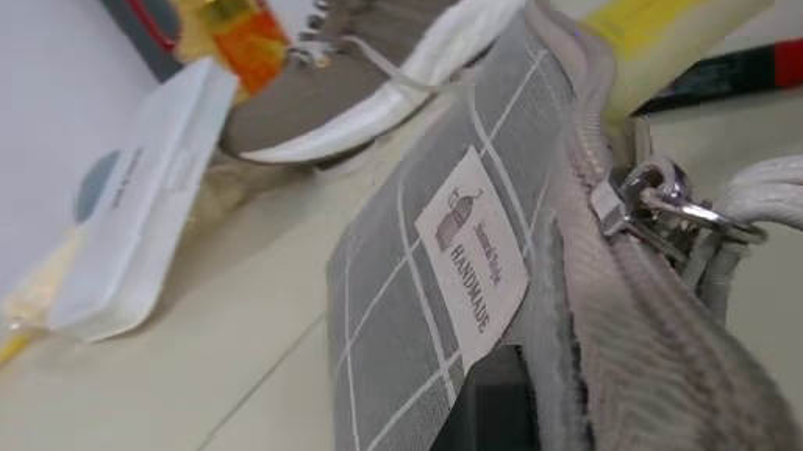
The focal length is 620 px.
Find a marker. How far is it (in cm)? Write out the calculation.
Location: (772, 64)
Endpoints: (745, 51), (755, 93)
Apparent size = √((755 − 745)² + (93 − 51)²) = 43 px
Physical size ≈ 1.8 cm
Depth = focal length × physical size / apparent size = 620 × 1.8 / 43 = 26.0 cm
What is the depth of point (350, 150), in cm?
41.3
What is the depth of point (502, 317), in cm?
11.3
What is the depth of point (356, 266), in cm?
18.3
